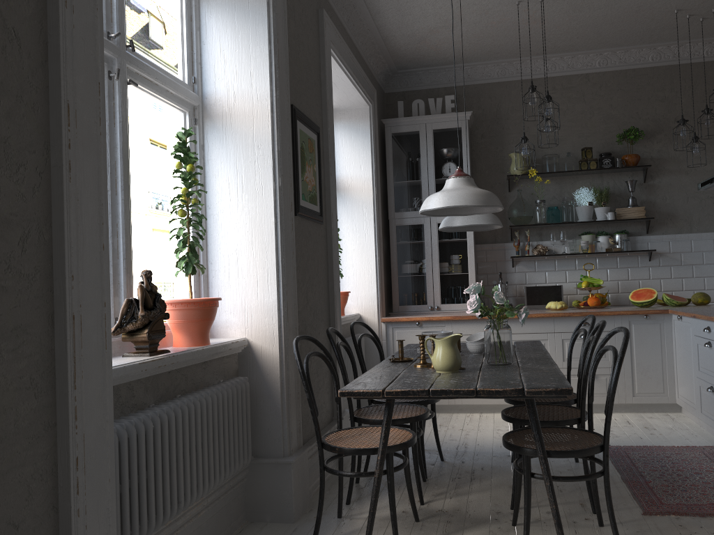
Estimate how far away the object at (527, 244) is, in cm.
600.8
